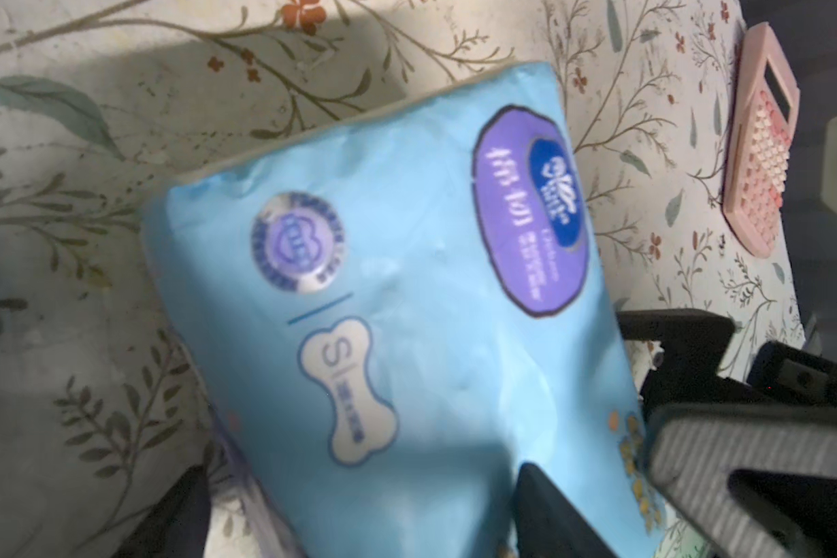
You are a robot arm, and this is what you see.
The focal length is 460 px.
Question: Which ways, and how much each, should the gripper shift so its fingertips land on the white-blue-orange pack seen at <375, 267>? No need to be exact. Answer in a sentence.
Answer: Relative to the jaws and in their own frame, the white-blue-orange pack seen at <375, 267> is 3 mm right, 49 mm up and 2 mm forward.

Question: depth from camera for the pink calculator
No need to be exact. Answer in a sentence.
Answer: Along the camera's viewing axis, the pink calculator is 334 mm out.

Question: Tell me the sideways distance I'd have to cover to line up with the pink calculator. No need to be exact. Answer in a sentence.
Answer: The arm's lateral step to align the jaws with the pink calculator is 297 mm right.

